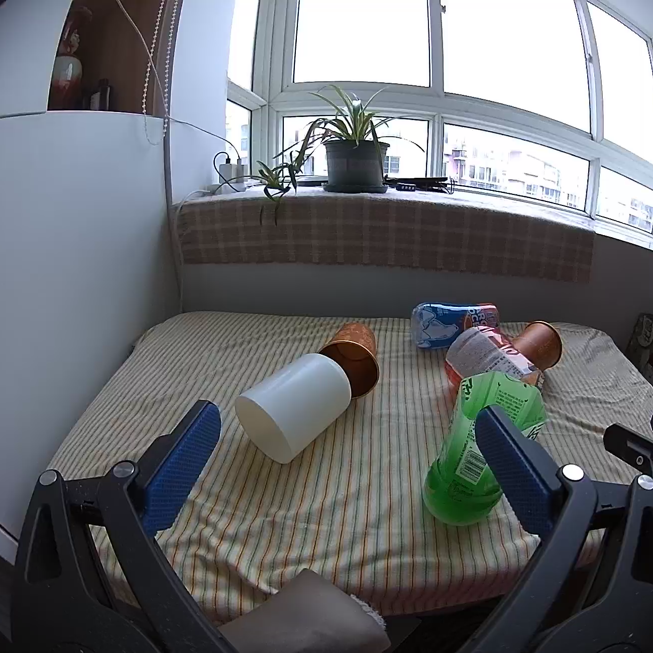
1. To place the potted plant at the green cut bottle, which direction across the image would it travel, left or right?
Right
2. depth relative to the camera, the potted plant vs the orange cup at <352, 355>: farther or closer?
Farther
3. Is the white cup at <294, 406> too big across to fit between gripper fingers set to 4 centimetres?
Yes
